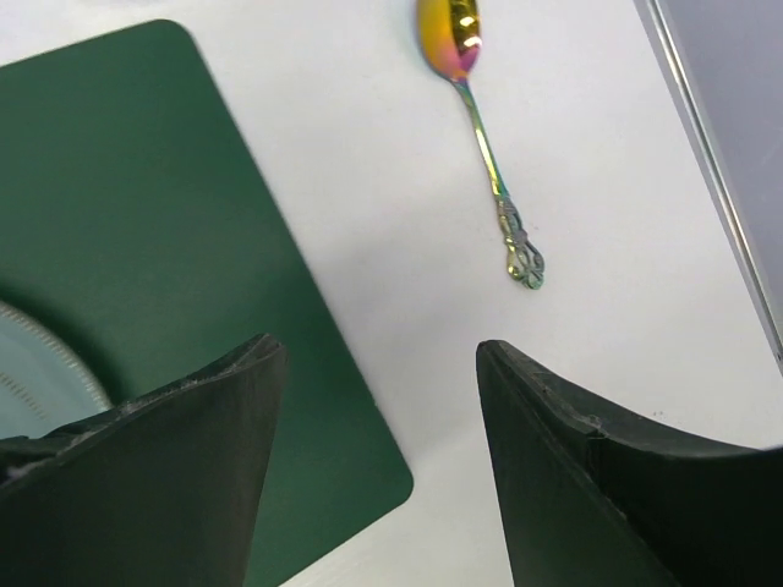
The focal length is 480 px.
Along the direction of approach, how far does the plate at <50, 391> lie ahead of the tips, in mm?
23 mm.
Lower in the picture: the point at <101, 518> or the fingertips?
The point at <101, 518>.
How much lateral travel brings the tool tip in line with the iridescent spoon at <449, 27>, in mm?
Right by 37 mm.
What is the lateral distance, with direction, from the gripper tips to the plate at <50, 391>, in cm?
Left by 15.3 cm.
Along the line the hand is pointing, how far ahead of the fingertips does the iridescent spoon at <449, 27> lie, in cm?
20.9 cm.
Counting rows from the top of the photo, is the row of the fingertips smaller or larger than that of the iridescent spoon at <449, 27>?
Larger.
